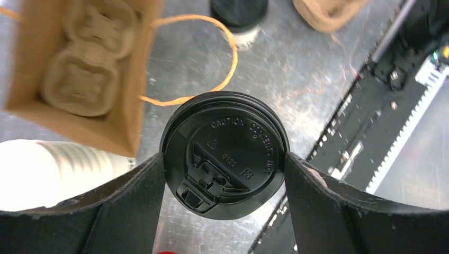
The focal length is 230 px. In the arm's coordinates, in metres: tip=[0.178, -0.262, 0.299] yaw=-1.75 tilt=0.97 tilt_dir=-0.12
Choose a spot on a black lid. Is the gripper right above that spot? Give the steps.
Black lid: pixel (225, 142)
Where the gripper would land: (225, 156)
Error right in the image: about 0.001 m
Error up in the image: about 0.008 m
Image right, in the arm's axes = (cos(yaw), sin(yaw)) = (cos(-1.75), sin(-1.75)) = (-0.178, -0.984)
Image up, in the arm's axes = (-sin(yaw), cos(yaw)) = (0.984, -0.178)
Move = error right * image right + error up * image up = 0.001 * (-0.178, -0.984) + 0.008 * (0.984, -0.178) = (0.008, -0.002) m
New position = tip + move = (0.178, -0.262) + (0.008, -0.002) = (0.186, -0.264) m
Length of the move = sqrt(0.008^2 + (-0.002)^2) = 0.008 m
Lined up (within 0.02 m)? 0.008 < 0.02, so yes
